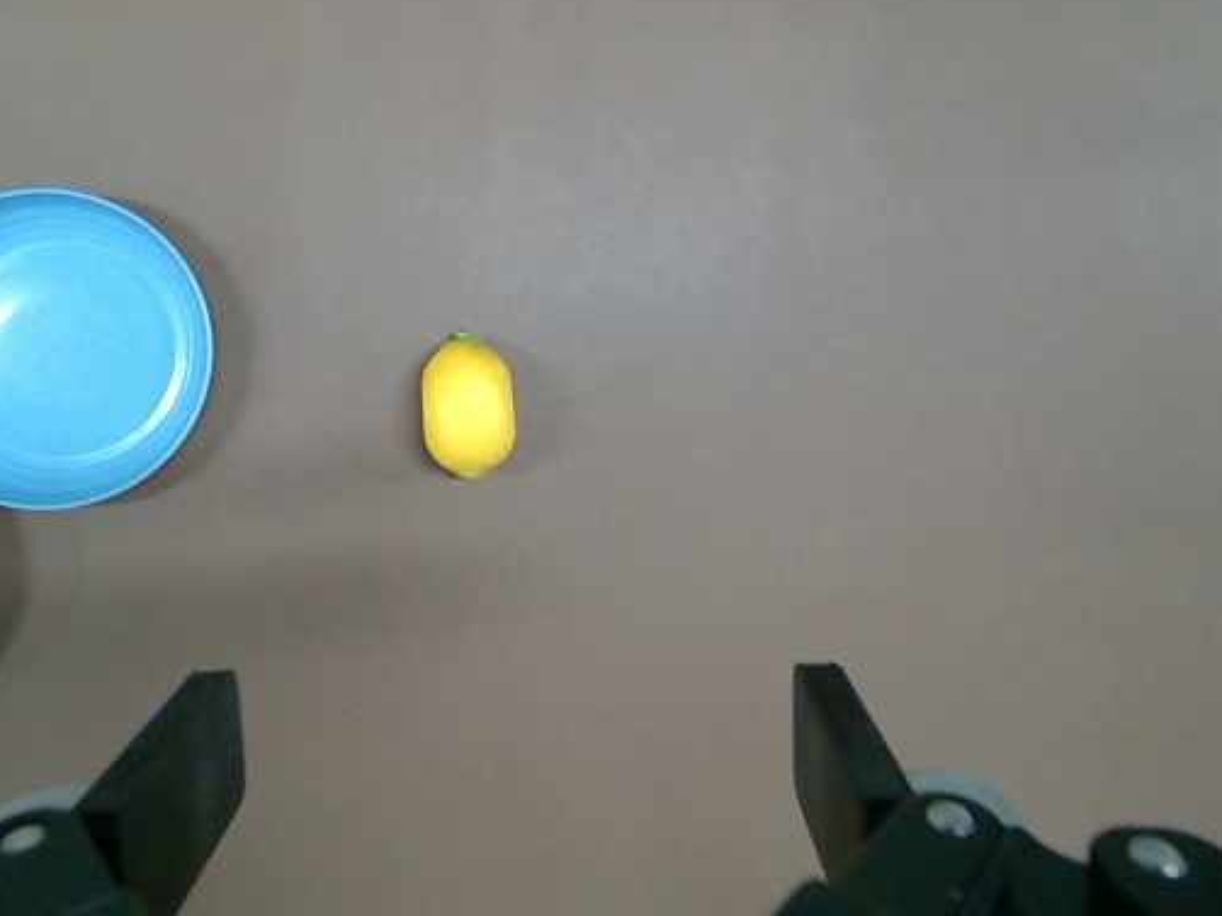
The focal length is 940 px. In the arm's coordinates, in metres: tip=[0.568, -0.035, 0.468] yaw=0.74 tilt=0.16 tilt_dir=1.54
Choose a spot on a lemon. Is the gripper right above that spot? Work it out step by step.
Lemon: pixel (465, 387)
Where the gripper would land: (480, 435)
Offset right in the picture ≈ -0.009 m
Offset up in the picture ≈ 0.030 m
Picture right, in the arm's axes = (cos(yaw), sin(yaw)) = (cos(0.74), sin(0.74)) = (0.738, 0.674)
Picture up, in the arm's axes = (-sin(yaw), cos(yaw)) = (-0.674, 0.738)
Move = offset right × picture right + offset up × picture up = -0.009 × (0.738, 0.674) + 0.030 × (-0.674, 0.738) = (-0.027, 0.016) m
New position = tip + move = (0.568, -0.035) + (-0.027, 0.016) = (0.541, -0.019) m
Distance to move = √((-0.027)² + 0.016²) = 0.031 m
Lined up (within 0.02 m)? 0.031 ≥ 0.02, so no
